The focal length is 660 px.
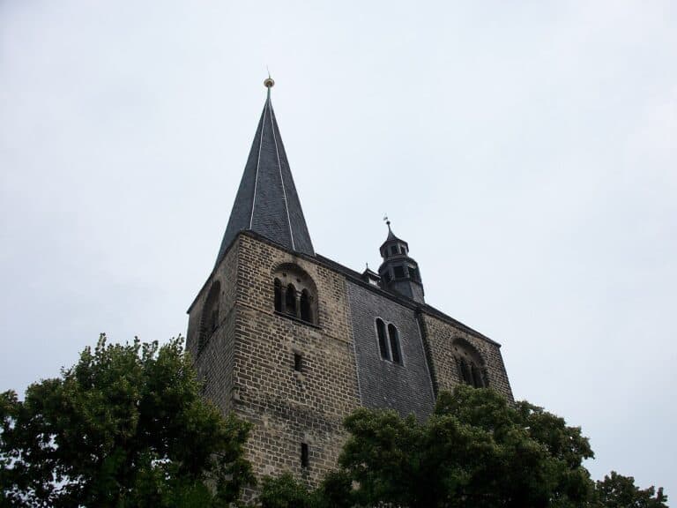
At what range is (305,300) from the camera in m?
22.9

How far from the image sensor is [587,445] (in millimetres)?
15688

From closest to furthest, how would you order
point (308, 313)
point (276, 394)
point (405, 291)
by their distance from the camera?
point (276, 394), point (308, 313), point (405, 291)

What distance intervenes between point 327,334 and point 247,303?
122 inches

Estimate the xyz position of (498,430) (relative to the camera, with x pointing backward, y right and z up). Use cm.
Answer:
(-1482, 361, -399)

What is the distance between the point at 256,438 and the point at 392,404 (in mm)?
6092

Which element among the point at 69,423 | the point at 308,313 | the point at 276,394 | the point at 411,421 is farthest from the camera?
the point at 308,313

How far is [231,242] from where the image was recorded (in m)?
22.9

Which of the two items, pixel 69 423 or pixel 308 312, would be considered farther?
pixel 308 312

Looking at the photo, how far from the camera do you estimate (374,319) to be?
2456 centimetres

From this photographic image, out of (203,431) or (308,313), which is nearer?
(203,431)

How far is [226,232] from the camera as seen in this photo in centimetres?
2688

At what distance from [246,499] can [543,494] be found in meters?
7.04

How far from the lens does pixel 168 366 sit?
46.3ft

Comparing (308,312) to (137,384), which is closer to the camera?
(137,384)

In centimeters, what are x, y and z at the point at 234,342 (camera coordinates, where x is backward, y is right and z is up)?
(-1911, -304, -258)

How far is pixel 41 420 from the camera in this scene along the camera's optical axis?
41.8 ft

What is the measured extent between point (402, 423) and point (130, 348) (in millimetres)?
6370

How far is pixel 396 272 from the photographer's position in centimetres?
3259

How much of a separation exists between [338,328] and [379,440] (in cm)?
843

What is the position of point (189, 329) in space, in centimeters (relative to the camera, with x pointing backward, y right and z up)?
(-2486, -562, -285)

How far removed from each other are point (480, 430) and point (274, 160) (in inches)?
755

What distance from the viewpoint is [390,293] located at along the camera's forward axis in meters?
26.8
